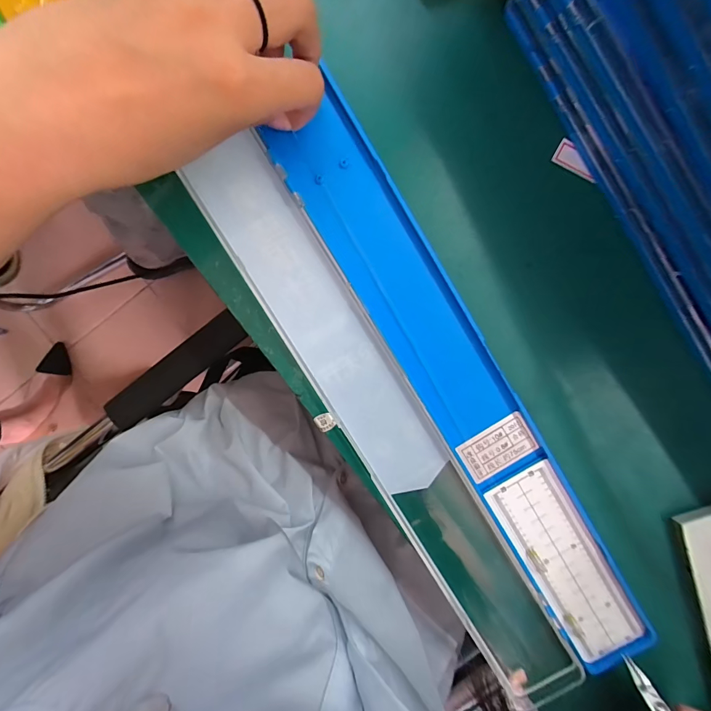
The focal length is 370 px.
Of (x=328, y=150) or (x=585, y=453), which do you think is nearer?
(x=328, y=150)

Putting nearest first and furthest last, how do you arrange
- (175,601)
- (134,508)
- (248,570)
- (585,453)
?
(175,601) < (248,570) < (585,453) < (134,508)

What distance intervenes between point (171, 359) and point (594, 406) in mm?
375

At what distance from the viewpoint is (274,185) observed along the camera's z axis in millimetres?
231

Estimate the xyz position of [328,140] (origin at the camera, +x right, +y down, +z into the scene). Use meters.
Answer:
(-0.017, -0.133, 0.228)

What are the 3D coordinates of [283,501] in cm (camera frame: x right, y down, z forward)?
(-6.4, 13.0, 32.8)

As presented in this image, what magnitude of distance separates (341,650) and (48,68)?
30.1 centimetres

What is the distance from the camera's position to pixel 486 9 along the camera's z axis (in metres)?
0.224

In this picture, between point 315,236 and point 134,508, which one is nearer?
point 315,236

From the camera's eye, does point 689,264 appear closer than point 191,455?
Yes

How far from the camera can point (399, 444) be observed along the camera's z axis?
0.248 m

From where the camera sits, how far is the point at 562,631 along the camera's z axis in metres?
0.253

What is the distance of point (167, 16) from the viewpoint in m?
0.145

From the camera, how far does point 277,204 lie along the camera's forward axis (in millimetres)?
232

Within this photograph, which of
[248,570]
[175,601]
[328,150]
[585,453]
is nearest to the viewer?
[175,601]

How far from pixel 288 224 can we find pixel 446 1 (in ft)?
0.544

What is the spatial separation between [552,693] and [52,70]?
44.9 cm

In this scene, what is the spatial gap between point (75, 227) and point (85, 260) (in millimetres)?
77

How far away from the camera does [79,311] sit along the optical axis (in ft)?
3.200

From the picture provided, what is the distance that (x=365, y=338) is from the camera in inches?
9.50

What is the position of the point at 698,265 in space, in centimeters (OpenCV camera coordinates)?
(19.3, -5.1, 20.7)

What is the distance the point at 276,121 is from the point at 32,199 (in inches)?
5.17

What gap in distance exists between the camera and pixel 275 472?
1.117ft
